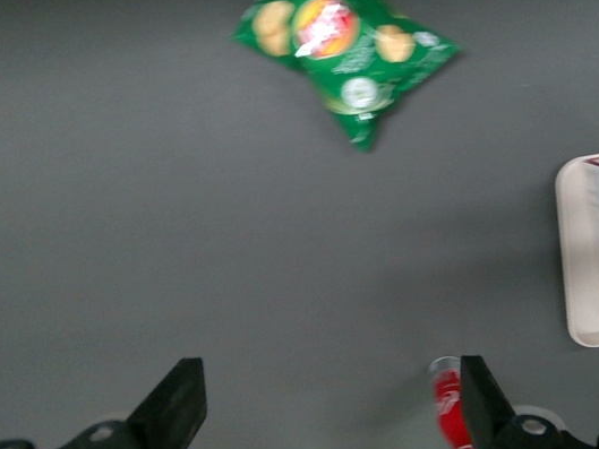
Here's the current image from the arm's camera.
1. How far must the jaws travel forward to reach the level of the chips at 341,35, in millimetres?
353
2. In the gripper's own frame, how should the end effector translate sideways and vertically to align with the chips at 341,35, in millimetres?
8 to the left, 196 up
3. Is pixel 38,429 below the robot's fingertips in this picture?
yes
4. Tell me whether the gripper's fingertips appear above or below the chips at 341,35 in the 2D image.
below
